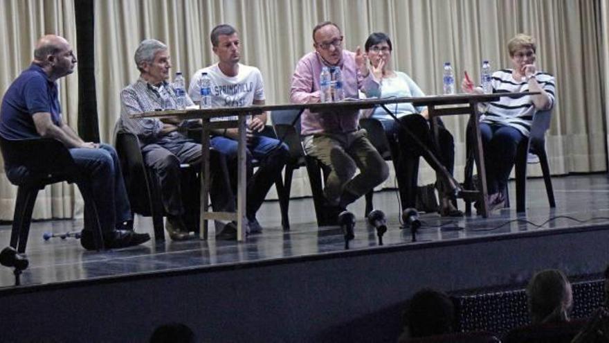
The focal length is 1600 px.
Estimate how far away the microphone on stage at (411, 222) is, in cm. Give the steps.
Edge pixels: (405, 208), (416, 240)
Real size ≈ 13.0 cm
Size in pixels = √((416 - 405)² + (240 - 208)²) = 34 px
Depth = focal length · real size / size in pixels = 1600 · 13.0 / 34 = 611.8 cm
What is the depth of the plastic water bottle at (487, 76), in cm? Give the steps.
Edge pixels: (485, 59), (487, 93)
Real size ≈ 17.5 cm
Size in pixels = √((487 - 485)² + (93 - 59)²) = 34 px
Depth = focal length · real size / size in pixels = 1600 · 17.5 / 34 = 823.5 cm
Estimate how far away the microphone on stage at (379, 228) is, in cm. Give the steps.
Edge pixels: (368, 213), (382, 244)
Real size ≈ 13.0 cm
Size in pixels = √((382 - 368)² + (244 - 213)²) = 34 px
Depth = focal length · real size / size in pixels = 1600 · 13.0 / 34 = 611.8 cm
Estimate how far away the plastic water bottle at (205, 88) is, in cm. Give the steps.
Edge pixels: (204, 71), (206, 108)
Real size ≈ 17.7 cm
Size in pixels = √((206 - 204)² + (108 - 71)²) = 37 px
Depth = focal length · real size / size in pixels = 1600 · 17.7 / 37 = 765.4 cm
